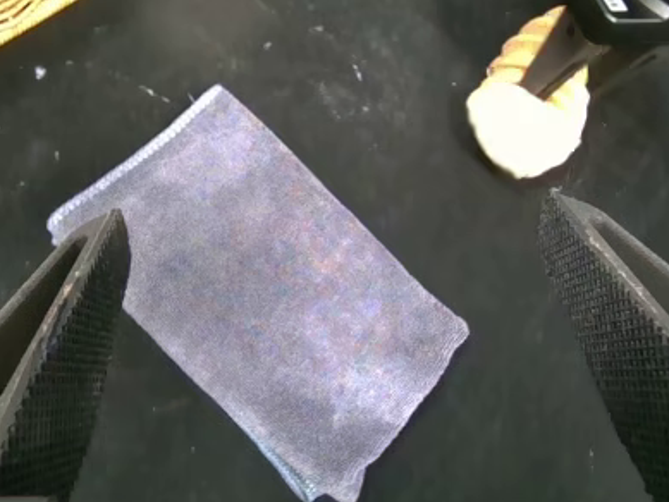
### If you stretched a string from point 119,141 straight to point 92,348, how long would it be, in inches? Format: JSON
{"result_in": 7.9}

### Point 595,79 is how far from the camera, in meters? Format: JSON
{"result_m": 0.331}

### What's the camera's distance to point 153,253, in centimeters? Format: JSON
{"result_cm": 24.9}

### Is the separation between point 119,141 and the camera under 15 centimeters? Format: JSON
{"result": false}

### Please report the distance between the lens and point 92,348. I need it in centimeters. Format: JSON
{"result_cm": 9.2}

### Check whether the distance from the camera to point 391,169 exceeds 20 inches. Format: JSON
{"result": false}

